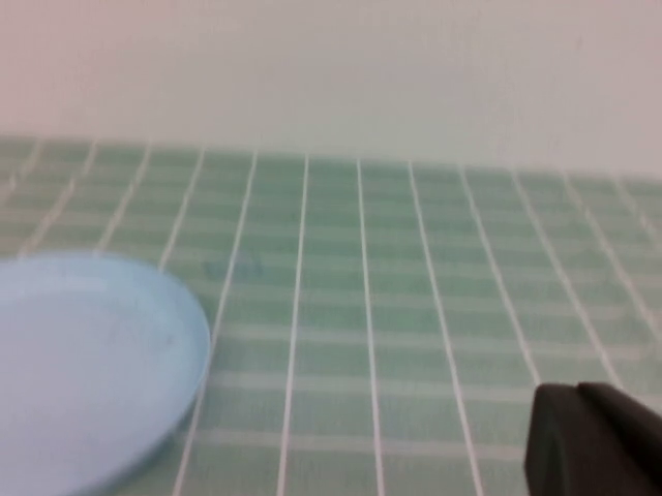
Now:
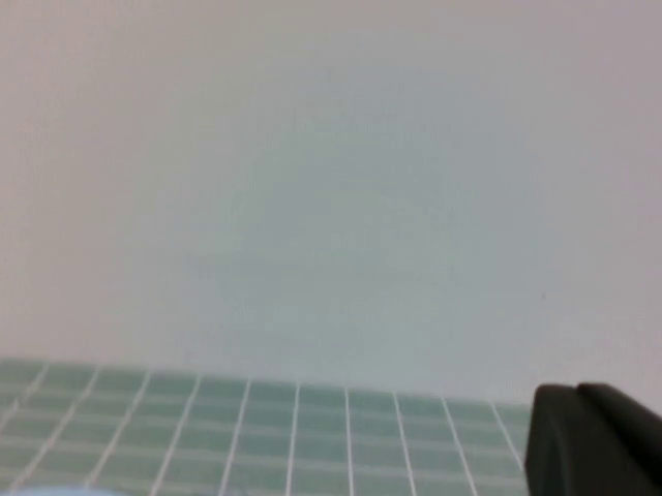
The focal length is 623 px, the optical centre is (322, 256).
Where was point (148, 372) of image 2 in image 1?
[148, 146]
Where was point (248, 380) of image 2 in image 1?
[254, 154]
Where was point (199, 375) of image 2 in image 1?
[202, 149]
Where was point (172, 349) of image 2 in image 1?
[171, 122]
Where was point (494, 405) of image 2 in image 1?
[516, 174]
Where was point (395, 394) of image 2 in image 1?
[411, 164]
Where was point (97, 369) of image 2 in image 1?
[94, 143]
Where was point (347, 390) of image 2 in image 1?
[359, 161]
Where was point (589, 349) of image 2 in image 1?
[625, 110]
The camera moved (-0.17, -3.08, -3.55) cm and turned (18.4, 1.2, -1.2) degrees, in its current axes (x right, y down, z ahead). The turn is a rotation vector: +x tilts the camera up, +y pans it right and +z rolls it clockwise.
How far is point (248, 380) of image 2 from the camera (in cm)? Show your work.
In image 1: (254, 154)
Lens distortion: small
Corrected for the turn = (254, 154) rotated by (-18.4, -1.2, 1.2) degrees = (241, 354)
Shift in y = 354 - 380 = -26 px
Pixels from centre = 354 - 256 = 98 px
Depth = (focal length · move down - pixels from centre · move ahead) / shift = (623 · (-3.08) - 98 · (-3.55)) / (-26) = (-1918.84 - (-347.9)) / (-26) = -1570.94 / (-26) = 60.4 cm
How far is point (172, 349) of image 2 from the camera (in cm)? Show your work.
In image 1: (171, 122)
Lens distortion: small
Corrected for the turn = (171, 122) rotated by (-18.4, -1.2, 1.2) degrees = (160, 321)
Shift in y = 321 - 349 = -28 px
Pixels from centre = 321 - 256 = 65 px
Depth = (focal length · move down - pixels from centre · move ahead) / shift = (623 · (-3.08) - 65 · (-3.55)) / (-28) = (-1918.84 - (-230.75)) / (-28) = -1688.09 / (-28) = 60.3 cm
